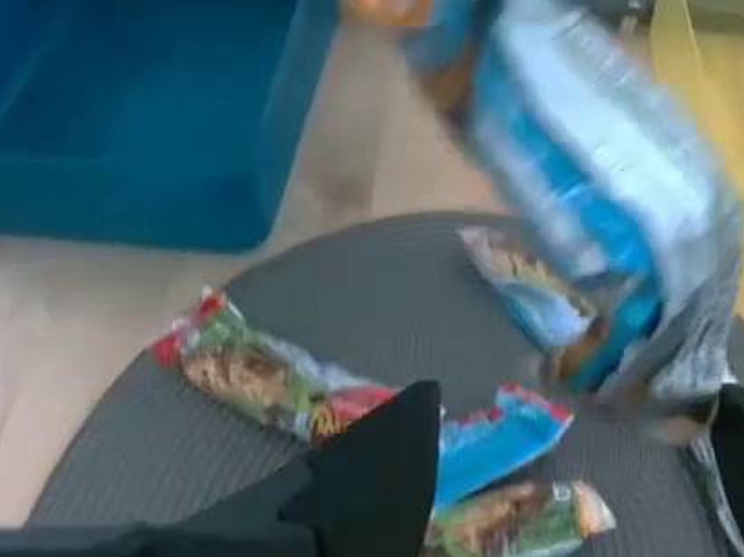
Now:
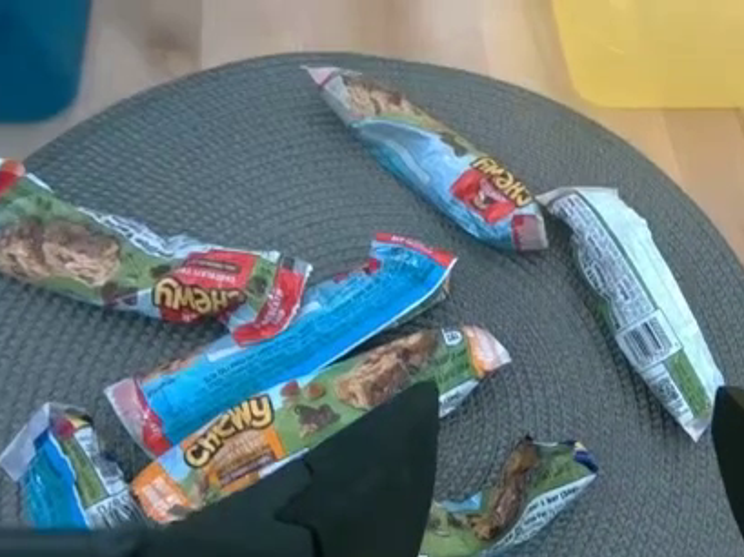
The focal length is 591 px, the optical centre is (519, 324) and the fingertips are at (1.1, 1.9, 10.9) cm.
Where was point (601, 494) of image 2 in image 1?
out of view
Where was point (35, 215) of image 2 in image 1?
[228, 340]
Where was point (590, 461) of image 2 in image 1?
out of view
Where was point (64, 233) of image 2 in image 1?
[248, 358]
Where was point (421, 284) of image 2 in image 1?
[537, 437]
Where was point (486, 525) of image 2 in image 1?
out of view
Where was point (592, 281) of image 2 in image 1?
[698, 453]
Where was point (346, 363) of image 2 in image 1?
[463, 506]
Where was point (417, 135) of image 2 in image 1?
[546, 296]
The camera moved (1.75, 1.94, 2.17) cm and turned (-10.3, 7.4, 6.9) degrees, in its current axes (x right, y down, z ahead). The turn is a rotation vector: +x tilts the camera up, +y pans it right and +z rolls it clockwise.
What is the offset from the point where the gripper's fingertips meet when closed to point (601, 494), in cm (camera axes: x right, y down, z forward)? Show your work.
In image 1: out of view, so can't triangulate
Depth by eye ~ 24.1 cm
Right of the camera = (x - centre x) * depth / focal length = (601 - 519) * 24.1 / 591 = 3.3 cm
Down from the camera = (y - centre y) * depth / focal length = (494 - 324) * 24.1 / 591 = 6.9 cm
Offset = (right, down, depth) - fingertips = (3.3, 6.9, 24.1) - (1.1, 1.9, 10.9) = (2.2, 5.0, 13.2) cm
Would the fingertips close on that exact spot? no
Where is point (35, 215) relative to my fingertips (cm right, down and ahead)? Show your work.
In image 1: (228, 340)
Lens distortion: small
Without the rotation = (228, 340) rotated by (10.3, -7.4, -6.9) degrees = (122, 273)
Disparity in x = 122 - 35 = 87 px
Pixels from centre = 122 - 519 = -397 px
Depth = (focal length * move right - pixels from centre * move ahead) / disparity = (591 * 1.75 - (-397) * 2.17) / 87 = (1034.25 - (-861.49)) / 87 = 1895.74 / 87 = 21.8 cm
Right of the camera ~ -18.1 cm
Down from the camera ~ -4.1 cm
Offset = (right, down, depth) - fingertips = (-18.1, -4.1, 21.8) - (1.1, 1.9, 10.9) = (-19.2, -6.0, 10.9) cm
Would the fingertips close on that exact spot? no
